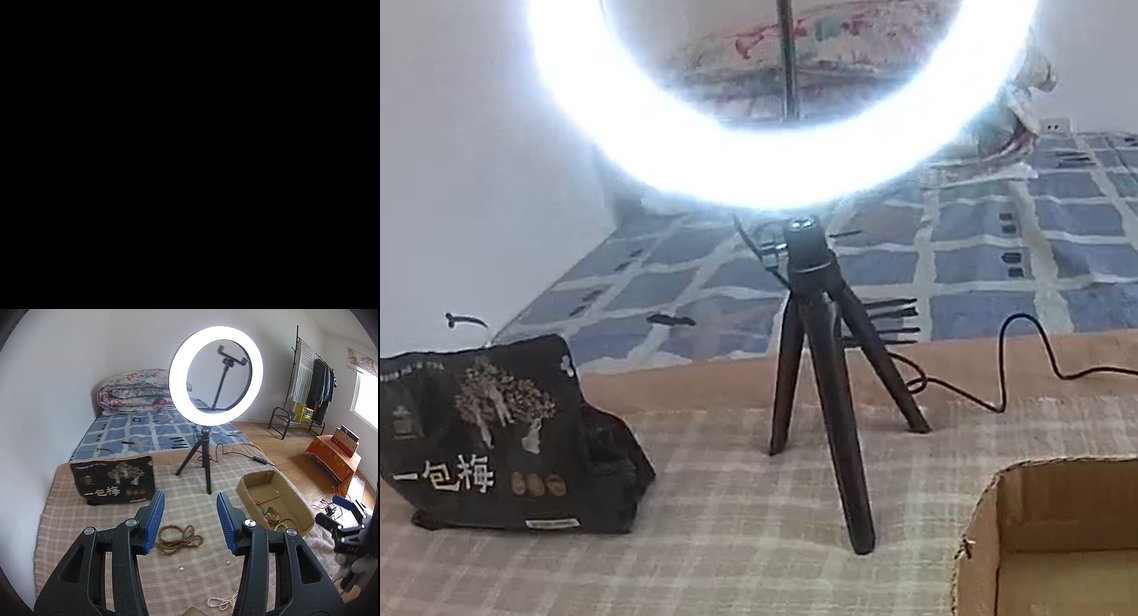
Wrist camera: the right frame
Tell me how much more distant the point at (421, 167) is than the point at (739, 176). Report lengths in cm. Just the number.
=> 47
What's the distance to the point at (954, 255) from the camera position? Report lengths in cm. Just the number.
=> 89
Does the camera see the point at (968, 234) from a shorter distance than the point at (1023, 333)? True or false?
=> False
